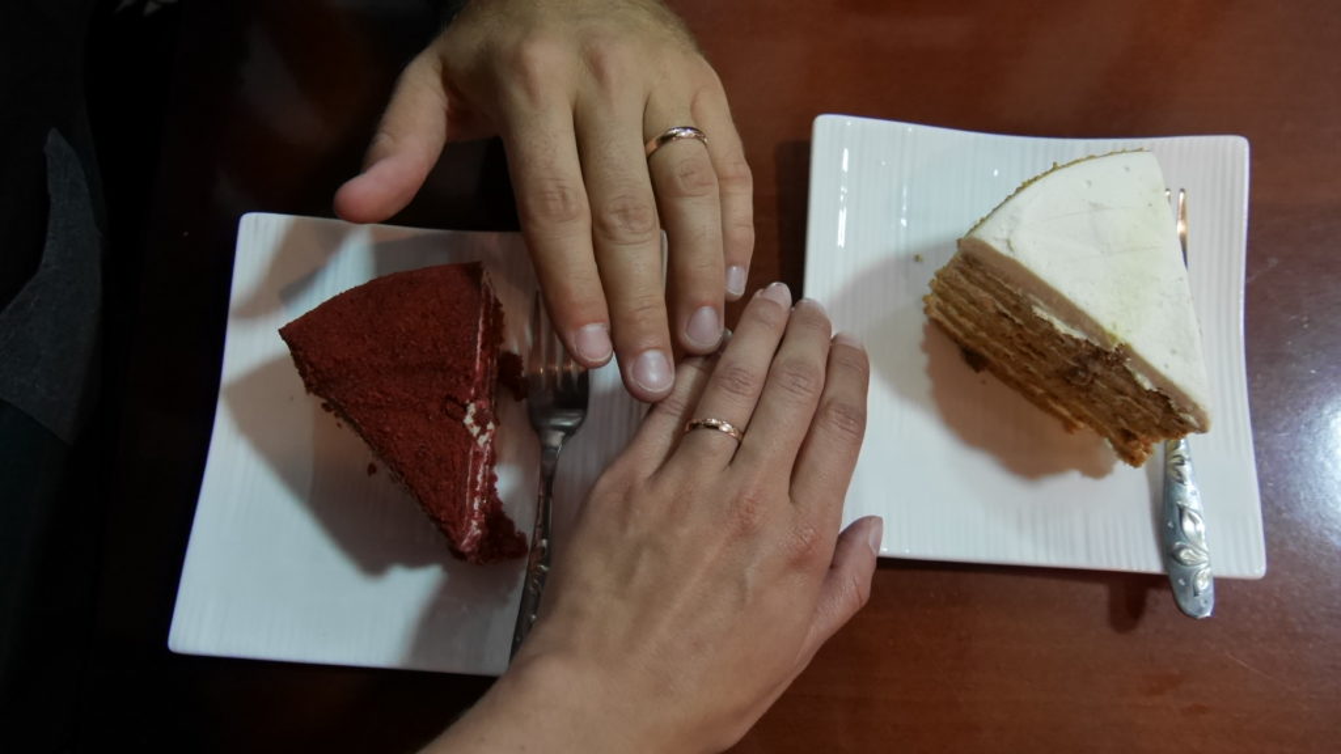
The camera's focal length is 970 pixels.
Judging true size rather than image size, which is larger, the red velvet cake slice at (419,392) or the metal fork at (1185,503)?
Answer: In real life, the metal fork.
Can I get the width of the square ceramic plate at (334,496)?
Answer: Roughly 17.5 cm.
Depth estimate for the metal fork at (1185,503), please.
Answer: It's 38.6 cm away.
